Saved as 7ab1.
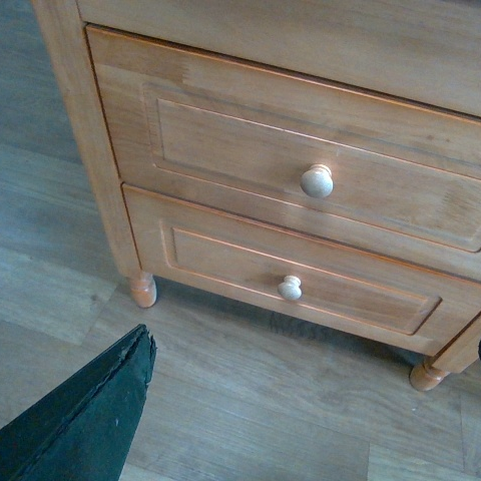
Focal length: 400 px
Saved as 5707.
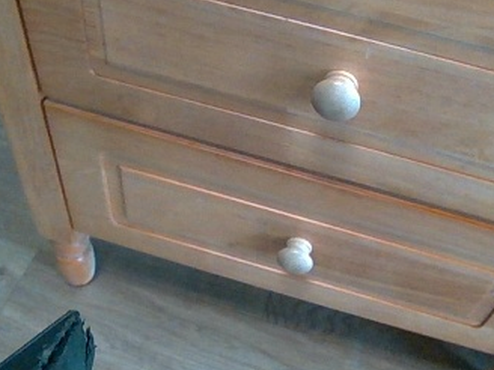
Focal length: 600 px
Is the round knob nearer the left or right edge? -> Right
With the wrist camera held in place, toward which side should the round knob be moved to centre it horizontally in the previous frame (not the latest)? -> Left
